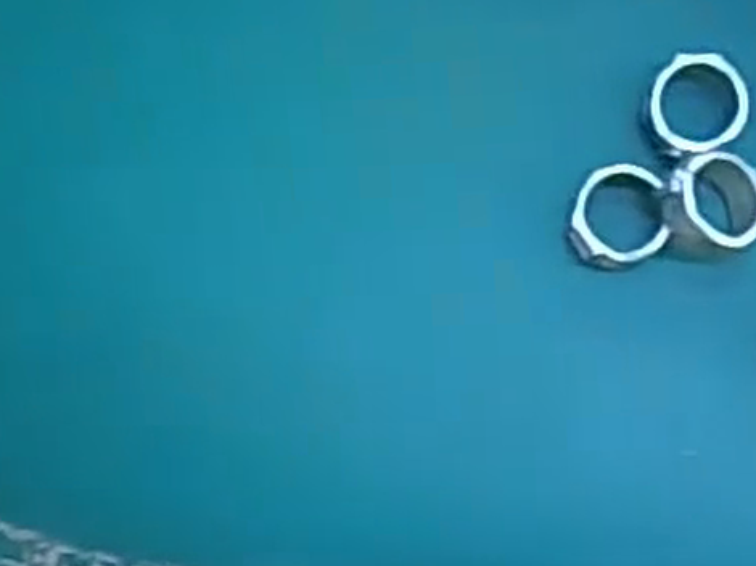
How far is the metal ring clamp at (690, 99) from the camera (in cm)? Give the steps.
Edges: (643, 105), (750, 105)
True span ≈ 2.4 cm
Span in pixels = 750 - 643 = 107 px
Focal length ≈ 1240 px
Depth = focal length * true span / span in pixels = 1240 * 2.4 / 107 = 27.8 cm
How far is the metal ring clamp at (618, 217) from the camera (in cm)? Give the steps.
Edges: (619, 162), (619, 271)
True span ≈ 2.4 cm
Span in pixels = 271 - 162 = 109 px
Depth = focal length * true span / span in pixels = 1240 * 2.4 / 109 = 27.3 cm
